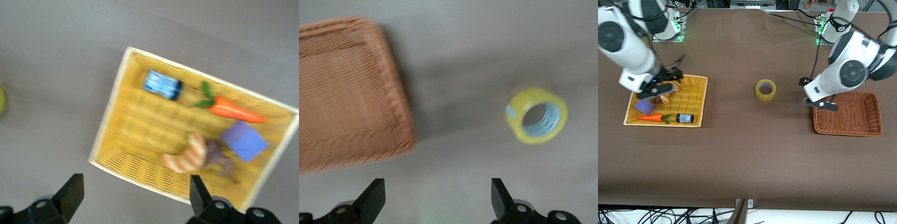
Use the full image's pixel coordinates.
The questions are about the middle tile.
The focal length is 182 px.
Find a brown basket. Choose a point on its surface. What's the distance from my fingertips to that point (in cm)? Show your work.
Where the fingertips would meet: pixel (438, 182), depth ≈ 16.4 cm
Brown basket: pixel (345, 93), depth ≈ 34.8 cm
Forward = object depth - fingertip depth = 34.8 - 16.4 = 18.4 cm
Right of the fingertips ≈ -19.1 cm
Down from the fingertips ≈ -10.2 cm
Total distance = sqrt(forward^2 + right^2 + down^2) = sqrt(18.4^2 + (-19.1)^2 + (-10.2)^2) = 28.4 cm
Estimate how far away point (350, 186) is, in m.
0.451
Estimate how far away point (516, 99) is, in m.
0.375
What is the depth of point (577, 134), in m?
0.437
